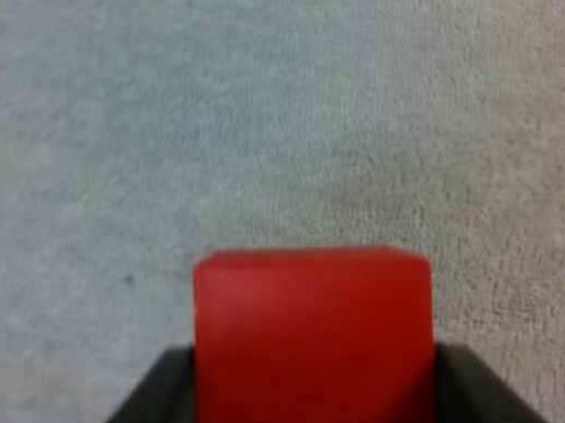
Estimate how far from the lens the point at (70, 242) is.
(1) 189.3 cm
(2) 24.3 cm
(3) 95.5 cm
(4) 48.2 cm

2

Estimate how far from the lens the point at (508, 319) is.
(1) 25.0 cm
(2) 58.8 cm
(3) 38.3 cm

1

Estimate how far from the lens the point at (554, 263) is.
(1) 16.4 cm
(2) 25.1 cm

2

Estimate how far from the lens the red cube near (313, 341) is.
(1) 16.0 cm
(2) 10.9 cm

2

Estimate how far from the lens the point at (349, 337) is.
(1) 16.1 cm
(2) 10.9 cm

2

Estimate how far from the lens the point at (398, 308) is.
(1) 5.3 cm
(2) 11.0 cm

2

